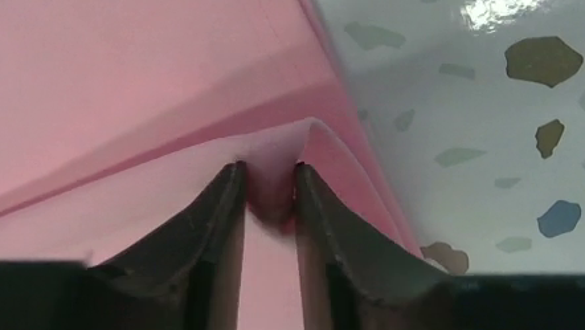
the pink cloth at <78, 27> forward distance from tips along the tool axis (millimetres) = 61
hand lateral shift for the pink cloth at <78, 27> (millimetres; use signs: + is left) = 68
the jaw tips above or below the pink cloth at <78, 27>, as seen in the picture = below
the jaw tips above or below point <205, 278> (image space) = above
